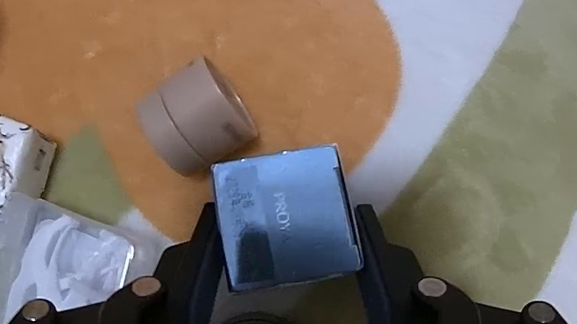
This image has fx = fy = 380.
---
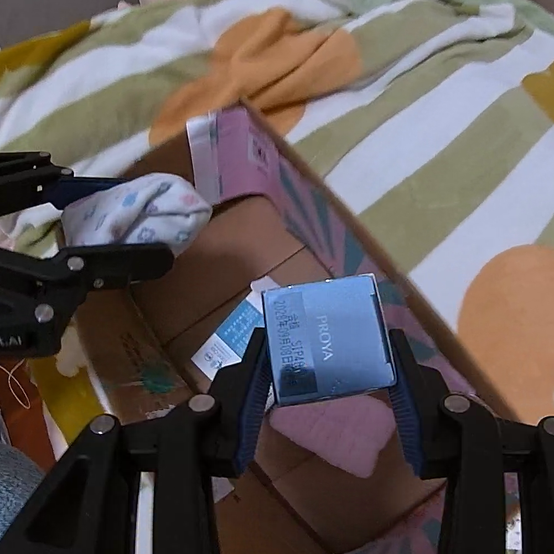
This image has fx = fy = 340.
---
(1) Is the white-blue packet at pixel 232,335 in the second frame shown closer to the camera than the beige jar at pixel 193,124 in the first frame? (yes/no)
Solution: No
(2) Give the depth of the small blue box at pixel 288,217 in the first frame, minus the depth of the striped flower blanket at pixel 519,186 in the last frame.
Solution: -215 millimetres
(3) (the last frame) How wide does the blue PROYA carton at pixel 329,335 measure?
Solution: 36 millimetres
